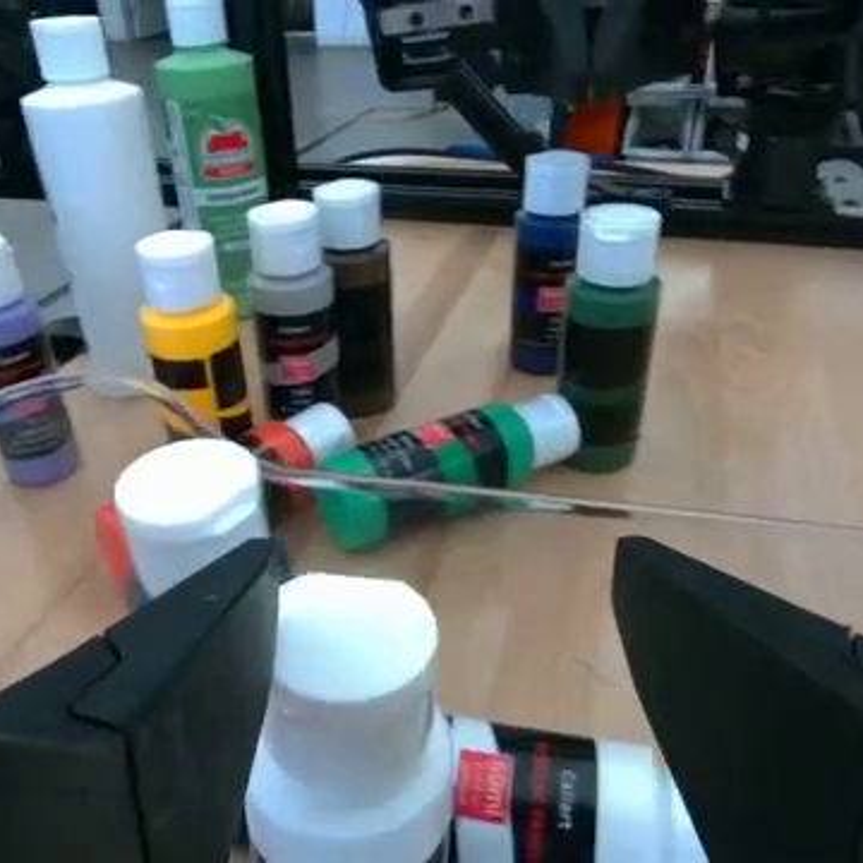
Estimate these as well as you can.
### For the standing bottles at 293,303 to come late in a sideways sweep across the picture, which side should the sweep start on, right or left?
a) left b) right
b) right

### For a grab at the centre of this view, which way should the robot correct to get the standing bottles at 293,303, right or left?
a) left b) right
a) left

